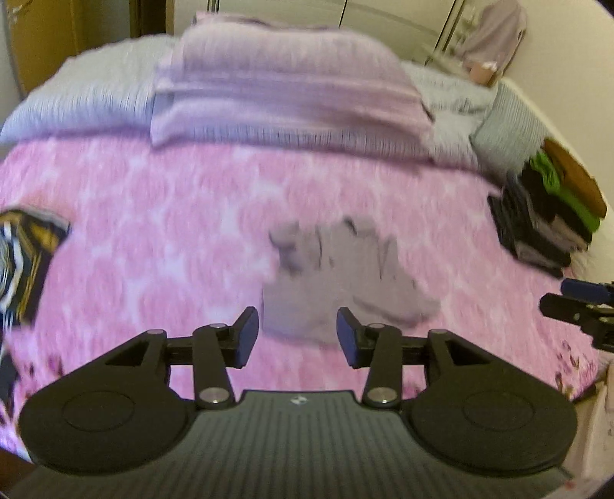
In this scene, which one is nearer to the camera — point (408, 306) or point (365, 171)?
point (408, 306)

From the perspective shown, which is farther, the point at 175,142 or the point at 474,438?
the point at 175,142

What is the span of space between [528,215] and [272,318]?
2.407ft

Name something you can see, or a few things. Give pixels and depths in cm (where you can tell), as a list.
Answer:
- pink bedspread (153, 230): 52.2 cm
- lilac folded blanket (284, 88): 59.6 cm
- dark patterned cloth (27, 261)
- crumpled mauve-grey garment (338, 284): 53.6 cm

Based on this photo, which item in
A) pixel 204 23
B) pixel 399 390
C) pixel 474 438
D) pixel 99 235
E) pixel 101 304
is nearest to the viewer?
pixel 474 438

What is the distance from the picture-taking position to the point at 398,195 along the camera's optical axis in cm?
71.4

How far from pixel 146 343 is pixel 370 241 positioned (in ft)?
1.858

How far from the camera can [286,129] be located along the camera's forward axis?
0.675 meters

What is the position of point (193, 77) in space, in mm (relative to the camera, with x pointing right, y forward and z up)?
(-244, 543, 385)

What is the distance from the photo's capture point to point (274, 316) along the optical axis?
473 mm

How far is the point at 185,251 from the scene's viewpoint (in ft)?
1.674

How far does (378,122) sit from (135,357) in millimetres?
749

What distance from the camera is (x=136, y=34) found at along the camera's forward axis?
7.274 feet

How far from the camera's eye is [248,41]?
541mm

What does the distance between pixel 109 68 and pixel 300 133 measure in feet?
2.221

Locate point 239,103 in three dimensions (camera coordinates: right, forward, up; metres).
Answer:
(-0.144, 0.616, 0.339)

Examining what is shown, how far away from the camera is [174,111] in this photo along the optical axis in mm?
585

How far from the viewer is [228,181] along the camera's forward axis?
626 millimetres
